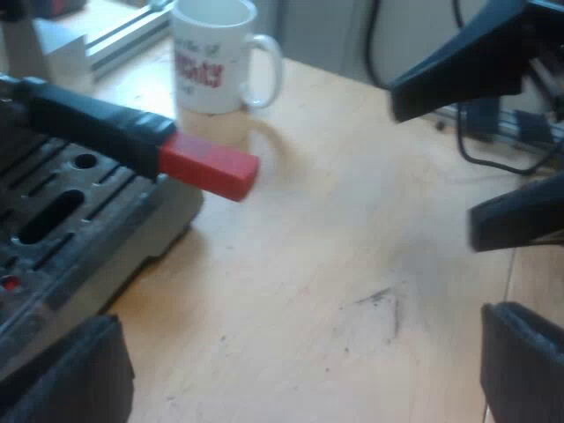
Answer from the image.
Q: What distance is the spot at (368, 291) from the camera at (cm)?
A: 41.0
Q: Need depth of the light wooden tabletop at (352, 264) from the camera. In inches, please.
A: 16.8
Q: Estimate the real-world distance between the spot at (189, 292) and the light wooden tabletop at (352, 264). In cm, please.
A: 13.1
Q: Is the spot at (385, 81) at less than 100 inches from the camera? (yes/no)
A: yes
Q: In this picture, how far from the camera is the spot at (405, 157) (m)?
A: 0.543
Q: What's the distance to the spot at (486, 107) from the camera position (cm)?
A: 58.7
